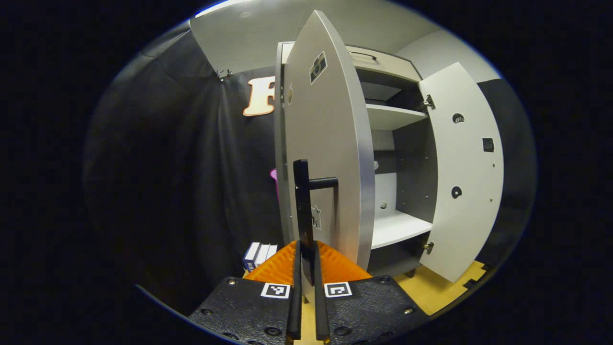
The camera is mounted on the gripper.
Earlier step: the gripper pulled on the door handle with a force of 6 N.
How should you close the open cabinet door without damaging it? Push it gently and slowly, making sure nothing is caught between the door and the frame.
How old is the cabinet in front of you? I can't tell the cabinet's age from a photo.
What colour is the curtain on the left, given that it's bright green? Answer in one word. Black
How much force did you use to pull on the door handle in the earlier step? 6 N
Determine whether the spot at pixel column 283, row 95 is positioned at a distance of less than 10cm from the camera. No.
What's the length of the vector from the spot near column 191, row 167 to the small boxes near column 258, row 256? 48.6cm.
Tell me the distance from the viewpoint to the small boxes near column 258, row 256. 47.3cm.
